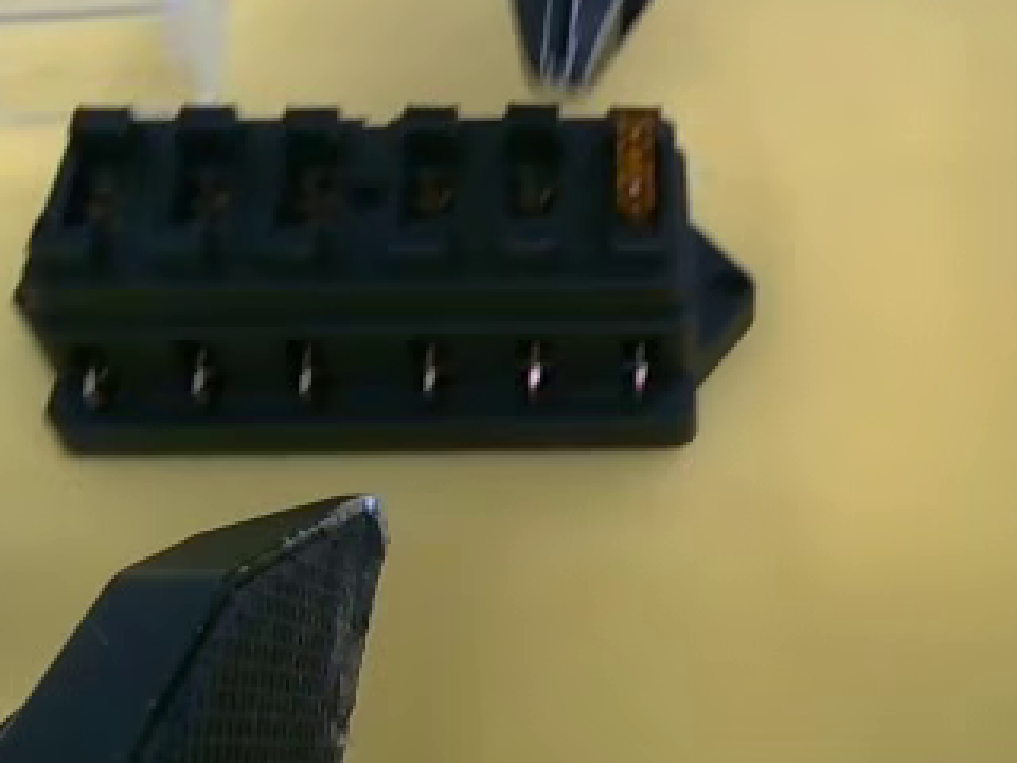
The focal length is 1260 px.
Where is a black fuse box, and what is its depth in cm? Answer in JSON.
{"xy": [316, 281], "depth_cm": 16.4}
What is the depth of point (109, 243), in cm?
16.8
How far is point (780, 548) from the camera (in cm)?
17.8
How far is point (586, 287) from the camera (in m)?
0.165
